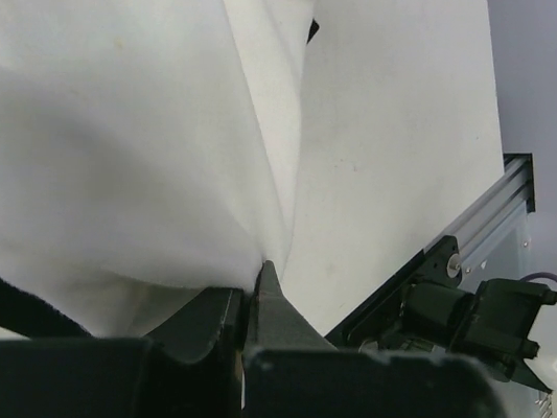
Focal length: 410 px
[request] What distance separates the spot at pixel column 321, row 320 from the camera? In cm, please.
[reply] 37.6 centimeters.
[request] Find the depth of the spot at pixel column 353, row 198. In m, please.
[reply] 0.383 meters.
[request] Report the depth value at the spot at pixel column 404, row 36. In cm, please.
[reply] 40.0 centimeters.
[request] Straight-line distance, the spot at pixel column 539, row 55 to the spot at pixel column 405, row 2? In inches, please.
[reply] 9.6 inches.
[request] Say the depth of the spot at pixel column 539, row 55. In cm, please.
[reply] 52.6 centimeters.
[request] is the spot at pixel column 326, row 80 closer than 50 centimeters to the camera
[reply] Yes.
